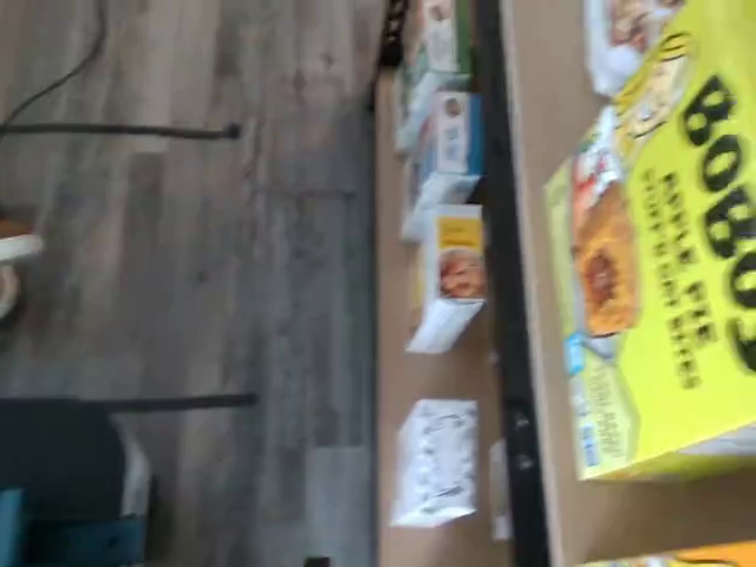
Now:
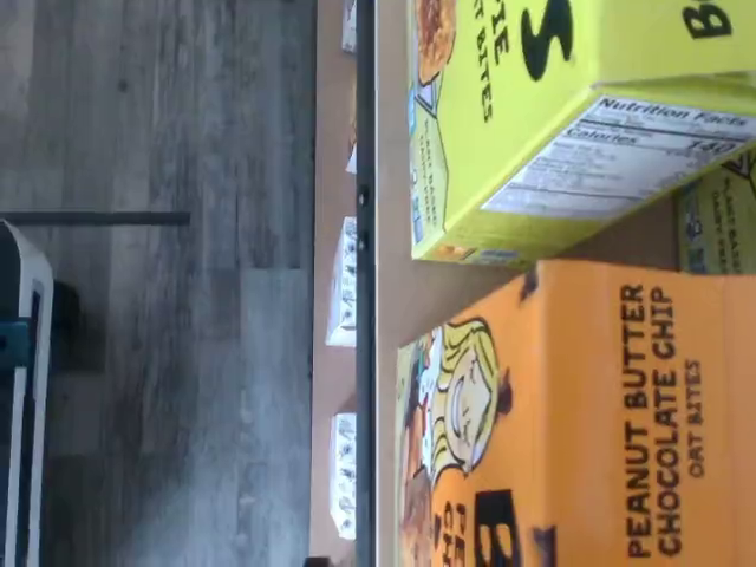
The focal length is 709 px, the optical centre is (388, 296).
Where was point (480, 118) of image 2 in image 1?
[678, 384]
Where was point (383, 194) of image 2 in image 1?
[549, 420]
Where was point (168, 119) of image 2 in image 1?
[240, 307]
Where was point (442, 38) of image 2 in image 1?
[620, 307]
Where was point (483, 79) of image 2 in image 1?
[683, 354]
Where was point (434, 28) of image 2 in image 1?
[606, 296]
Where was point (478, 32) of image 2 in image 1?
[673, 317]
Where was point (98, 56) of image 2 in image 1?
[179, 252]
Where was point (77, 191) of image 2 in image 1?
[154, 376]
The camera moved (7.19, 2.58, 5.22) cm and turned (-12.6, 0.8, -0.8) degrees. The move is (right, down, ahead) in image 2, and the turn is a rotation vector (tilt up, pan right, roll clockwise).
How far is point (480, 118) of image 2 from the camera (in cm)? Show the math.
Same point in image 1: (678, 384)
Lens distortion: small
Without the rotation = (678, 384) rotated by (12.6, -0.8, 0.8) degrees = (665, 231)
Disparity in x = 665 - 480 = 185 px
Pixels from centre = 665 - 388 = 277 px
Depth = (focal length * move right - pixels from centre * move ahead) / disparity = (709 * 7.19 - 277 * 5.22) / 185 = (5097.71 - 1445.94) / 185 = 3651.77 / 185 = 19.7 cm
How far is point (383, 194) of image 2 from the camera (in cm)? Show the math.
Same point in image 1: (549, 420)
Lens distortion: small
Without the rotation = (549, 420) rotated by (12.6, -0.8, 0.8) degrees = (536, 265)
Disparity in x = 536 - 383 = 153 px
Pixels from centre = 536 - 388 = 148 px
Depth = (focal length * move right - pixels from centre * move ahead) / disparity = (709 * 7.19 - 148 * 5.22) / 153 = (5097.71 - 772.56) / 153 = 4325.15 / 153 = 28.3 cm
